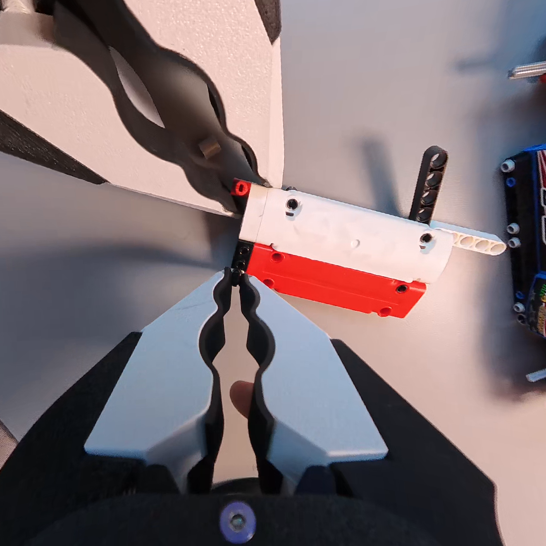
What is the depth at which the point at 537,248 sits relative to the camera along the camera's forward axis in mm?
182

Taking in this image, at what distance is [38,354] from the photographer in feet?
0.52

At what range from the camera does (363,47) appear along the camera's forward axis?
0.15 meters

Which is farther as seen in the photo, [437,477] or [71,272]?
[71,272]

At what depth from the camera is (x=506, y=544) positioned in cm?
26.2

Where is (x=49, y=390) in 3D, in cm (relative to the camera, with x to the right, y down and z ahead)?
(-13.2, 6.9, 16.4)

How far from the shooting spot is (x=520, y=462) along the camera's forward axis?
0.24 m

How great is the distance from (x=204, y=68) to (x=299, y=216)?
0.230ft

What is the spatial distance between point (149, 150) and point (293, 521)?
0.11m

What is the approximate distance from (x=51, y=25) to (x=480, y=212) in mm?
193

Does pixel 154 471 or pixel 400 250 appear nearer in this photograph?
pixel 154 471

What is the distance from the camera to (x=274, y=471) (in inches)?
7.85

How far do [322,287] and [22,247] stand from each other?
0.15m

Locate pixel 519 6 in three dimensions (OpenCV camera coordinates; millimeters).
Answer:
(102, -111, 157)

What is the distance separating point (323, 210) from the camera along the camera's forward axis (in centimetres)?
14.6

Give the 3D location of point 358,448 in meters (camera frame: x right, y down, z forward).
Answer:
(0.017, 0.037, 0.063)

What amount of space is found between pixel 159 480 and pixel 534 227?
20.8cm

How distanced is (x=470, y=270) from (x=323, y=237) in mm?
97

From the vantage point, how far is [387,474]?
59 mm

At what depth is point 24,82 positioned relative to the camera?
0.247ft
